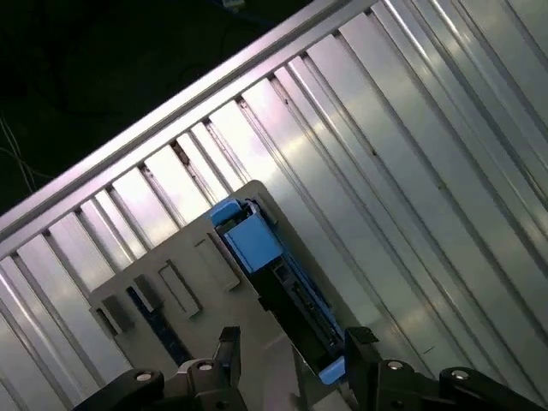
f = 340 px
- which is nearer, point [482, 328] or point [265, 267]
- point [265, 267]
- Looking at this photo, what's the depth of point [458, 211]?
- around 344 millimetres
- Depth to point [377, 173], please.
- around 345 millimetres
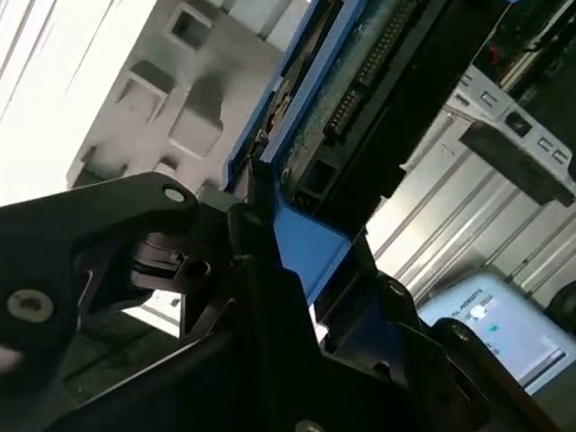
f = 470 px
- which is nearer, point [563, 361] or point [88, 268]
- point [88, 268]
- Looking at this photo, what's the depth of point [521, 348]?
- around 585 millimetres
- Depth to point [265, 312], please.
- around 81 millimetres
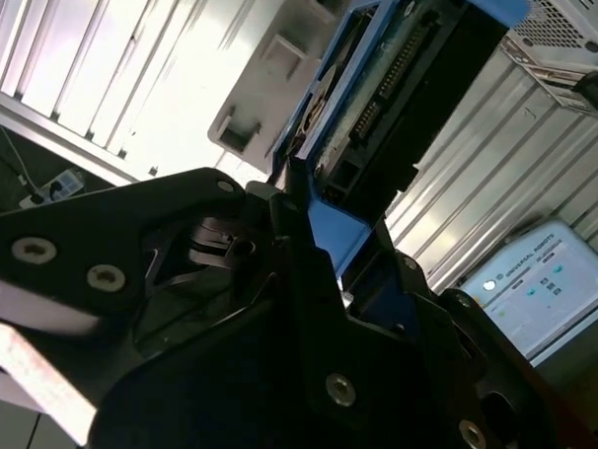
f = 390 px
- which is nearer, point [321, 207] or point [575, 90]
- point [321, 207]
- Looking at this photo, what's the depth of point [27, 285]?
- around 60 millimetres
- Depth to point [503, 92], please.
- around 455 millimetres
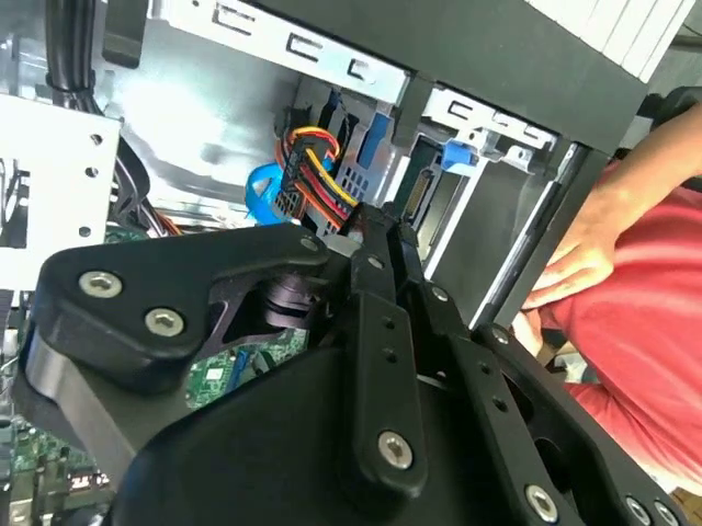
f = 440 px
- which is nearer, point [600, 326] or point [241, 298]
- point [241, 298]
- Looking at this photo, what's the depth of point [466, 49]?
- around 154 millimetres
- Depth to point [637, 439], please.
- around 700 millimetres
